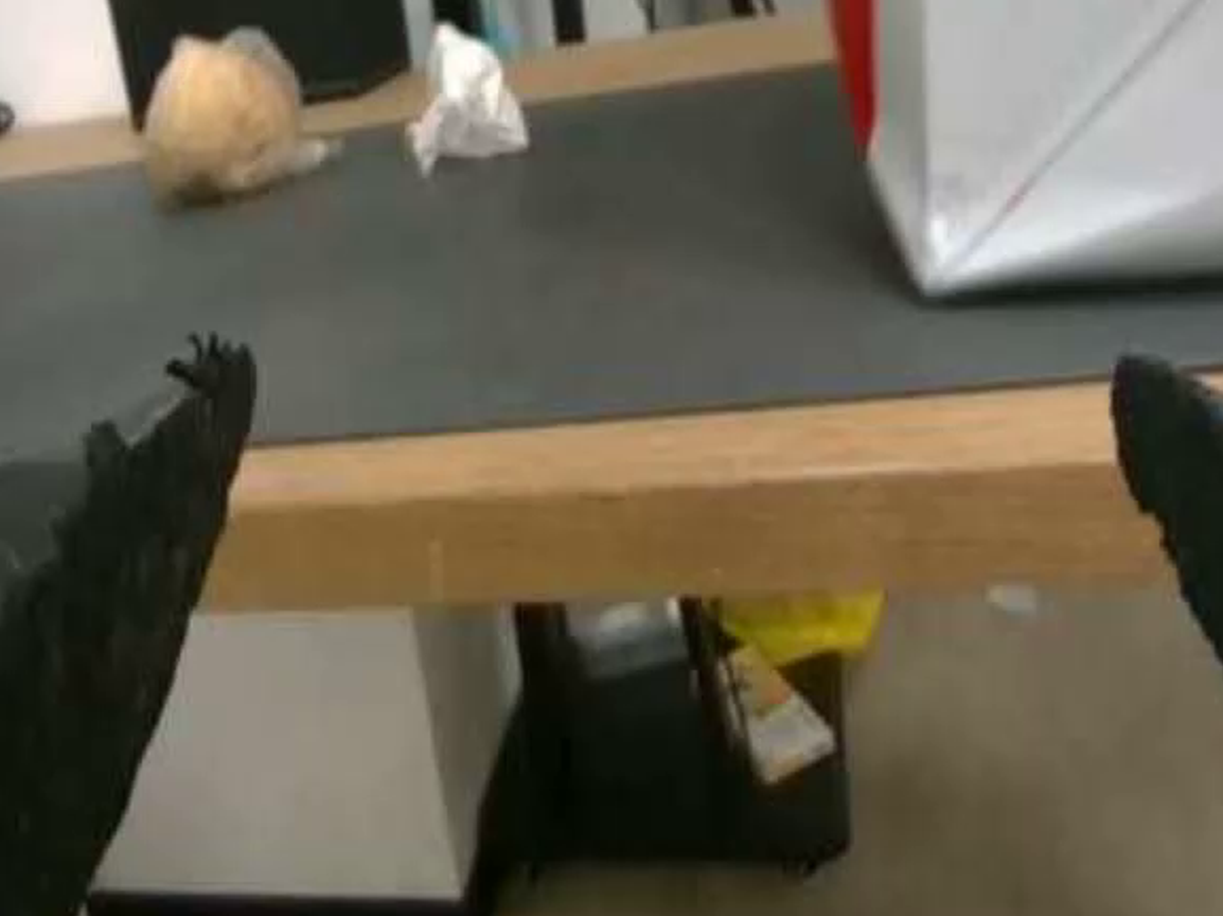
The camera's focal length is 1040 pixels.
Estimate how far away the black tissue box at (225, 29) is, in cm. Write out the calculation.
True size: about 22.7 cm
Endpoints: (116, 46), (401, 2)
Size in pixels = sqrt((401 - 116)^2 + (46 - 2)^2) = 288 px
Distance from the camera = focal length * true size / size in pixels = 1040 * 22.7 / 288 = 82.0 cm
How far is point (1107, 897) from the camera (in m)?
1.117
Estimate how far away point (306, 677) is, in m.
1.165
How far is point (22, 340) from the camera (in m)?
0.393
